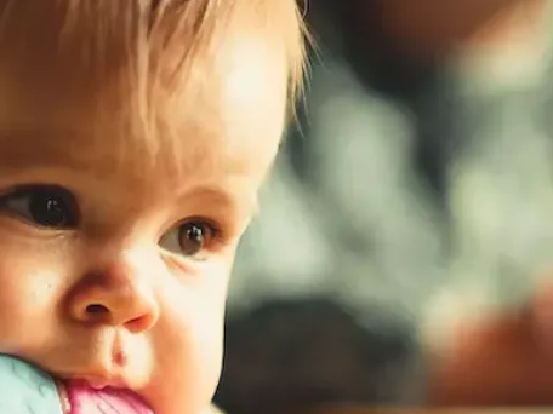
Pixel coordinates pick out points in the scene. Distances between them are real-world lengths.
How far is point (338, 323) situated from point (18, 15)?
585 mm

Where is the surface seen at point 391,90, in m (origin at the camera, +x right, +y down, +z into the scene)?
(0.10, -0.10, 1.29)

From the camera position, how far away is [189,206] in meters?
0.48

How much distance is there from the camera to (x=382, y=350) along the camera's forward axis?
3.31 feet

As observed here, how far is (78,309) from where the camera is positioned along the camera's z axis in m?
0.46

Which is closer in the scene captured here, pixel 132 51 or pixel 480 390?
pixel 132 51

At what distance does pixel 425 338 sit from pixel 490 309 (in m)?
0.16

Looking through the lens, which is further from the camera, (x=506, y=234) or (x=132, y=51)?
(x=506, y=234)

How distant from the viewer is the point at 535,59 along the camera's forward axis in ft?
4.67

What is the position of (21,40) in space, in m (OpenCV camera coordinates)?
(-0.07, -0.05, 0.45)

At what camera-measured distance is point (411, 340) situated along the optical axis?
1.04m

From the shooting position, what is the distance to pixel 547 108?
55.6 inches

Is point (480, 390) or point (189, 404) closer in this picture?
point (189, 404)

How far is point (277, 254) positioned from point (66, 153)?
0.68 metres

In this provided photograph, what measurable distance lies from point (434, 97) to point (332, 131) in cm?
14

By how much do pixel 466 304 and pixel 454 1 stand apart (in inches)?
10.8

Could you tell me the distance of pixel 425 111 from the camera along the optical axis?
4.27ft

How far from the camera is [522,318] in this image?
3.60 ft

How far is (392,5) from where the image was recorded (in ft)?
4.27

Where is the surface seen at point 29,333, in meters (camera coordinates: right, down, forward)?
(-0.07, 0.04, 0.46)

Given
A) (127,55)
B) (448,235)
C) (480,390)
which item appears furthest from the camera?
(448,235)

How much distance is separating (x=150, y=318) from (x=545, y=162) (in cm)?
98

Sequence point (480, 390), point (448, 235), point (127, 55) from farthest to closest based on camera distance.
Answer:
point (448, 235), point (480, 390), point (127, 55)
